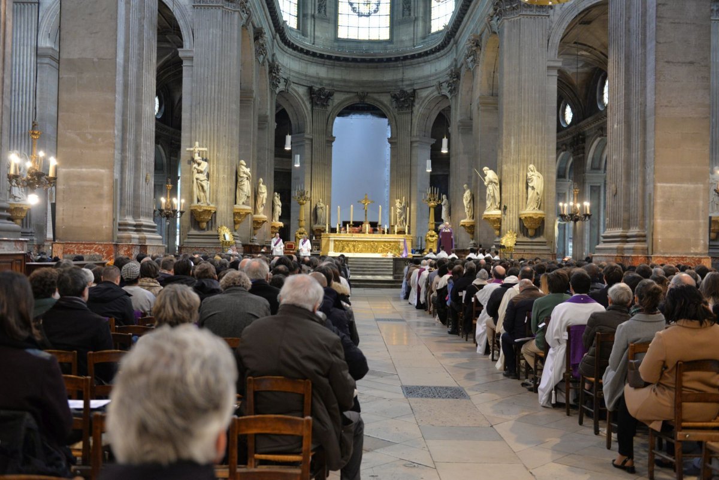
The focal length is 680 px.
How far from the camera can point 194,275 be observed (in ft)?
25.0

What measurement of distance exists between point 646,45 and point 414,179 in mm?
25747

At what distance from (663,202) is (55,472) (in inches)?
552

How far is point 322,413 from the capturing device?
3.79 metres

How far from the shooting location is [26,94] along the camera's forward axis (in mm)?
19688

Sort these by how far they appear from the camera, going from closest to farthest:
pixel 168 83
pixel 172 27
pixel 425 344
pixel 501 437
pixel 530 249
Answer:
pixel 501 437 < pixel 425 344 < pixel 530 249 < pixel 172 27 < pixel 168 83

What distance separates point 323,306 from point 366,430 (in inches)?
54.0

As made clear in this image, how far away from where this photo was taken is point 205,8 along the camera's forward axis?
2305 cm

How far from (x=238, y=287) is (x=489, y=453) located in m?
2.47

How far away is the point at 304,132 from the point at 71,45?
88.4 feet

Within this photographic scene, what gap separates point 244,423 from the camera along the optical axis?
10.2 feet

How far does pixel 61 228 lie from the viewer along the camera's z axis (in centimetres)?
1325

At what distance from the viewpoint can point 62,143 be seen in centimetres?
1331

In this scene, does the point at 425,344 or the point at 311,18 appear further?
the point at 311,18

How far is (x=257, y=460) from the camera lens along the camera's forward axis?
11.9 feet

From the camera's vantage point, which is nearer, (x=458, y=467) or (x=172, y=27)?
(x=458, y=467)

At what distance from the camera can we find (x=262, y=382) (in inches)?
142

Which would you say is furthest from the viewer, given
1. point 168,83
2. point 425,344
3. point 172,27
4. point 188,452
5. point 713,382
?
point 168,83

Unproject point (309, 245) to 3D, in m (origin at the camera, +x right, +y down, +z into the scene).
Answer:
(-1.98, 0.21, 26.83)

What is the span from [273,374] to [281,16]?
3488 centimetres

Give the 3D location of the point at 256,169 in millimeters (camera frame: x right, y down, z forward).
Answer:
(-4826, -3292, 31859)

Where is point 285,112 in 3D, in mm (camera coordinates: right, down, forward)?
(-5035, -8684, 46156)
